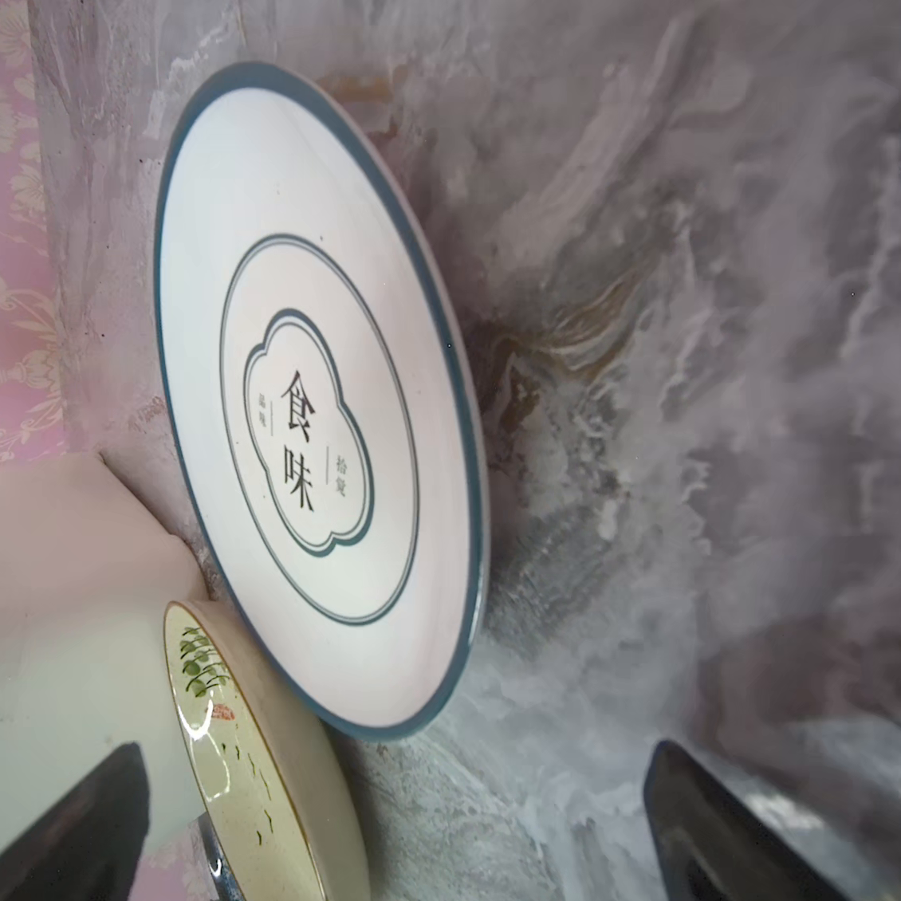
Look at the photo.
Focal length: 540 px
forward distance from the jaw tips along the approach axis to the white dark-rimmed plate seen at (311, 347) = 9 centimeters
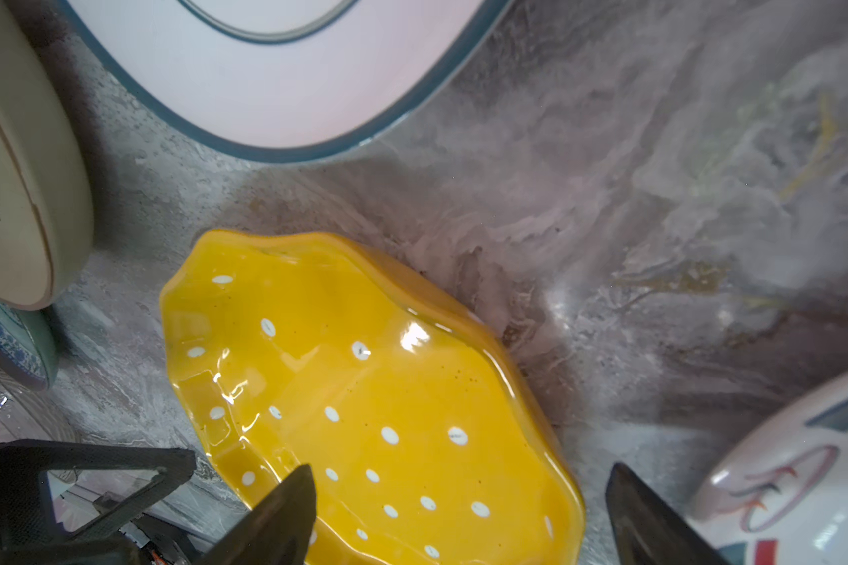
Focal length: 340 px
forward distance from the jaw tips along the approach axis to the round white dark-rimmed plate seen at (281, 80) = 5 centimeters
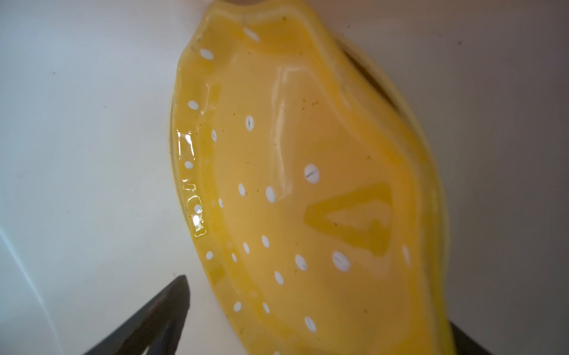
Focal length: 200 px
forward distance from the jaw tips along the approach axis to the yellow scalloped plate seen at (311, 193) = 3 centimeters
